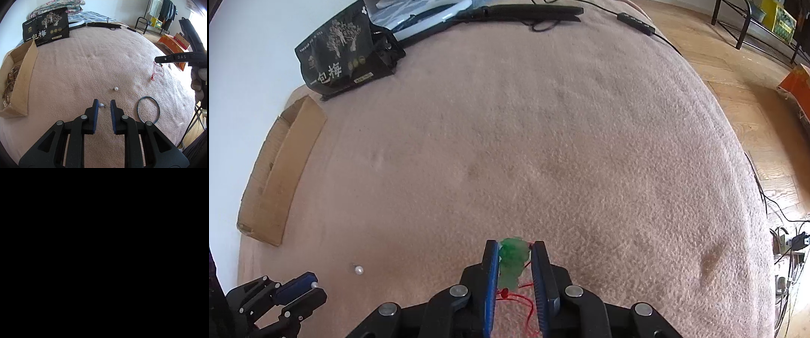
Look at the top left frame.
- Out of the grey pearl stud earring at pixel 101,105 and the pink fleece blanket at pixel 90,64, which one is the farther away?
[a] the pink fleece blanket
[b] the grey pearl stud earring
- [a] the pink fleece blanket
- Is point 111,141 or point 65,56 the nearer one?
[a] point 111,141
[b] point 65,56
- [a] point 111,141
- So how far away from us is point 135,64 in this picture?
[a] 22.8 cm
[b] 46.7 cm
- [a] 22.8 cm
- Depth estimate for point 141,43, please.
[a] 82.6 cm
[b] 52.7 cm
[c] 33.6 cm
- [c] 33.6 cm
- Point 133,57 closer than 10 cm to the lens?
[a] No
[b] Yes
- [a] No
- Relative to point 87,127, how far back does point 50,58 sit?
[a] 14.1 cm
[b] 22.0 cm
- [a] 14.1 cm
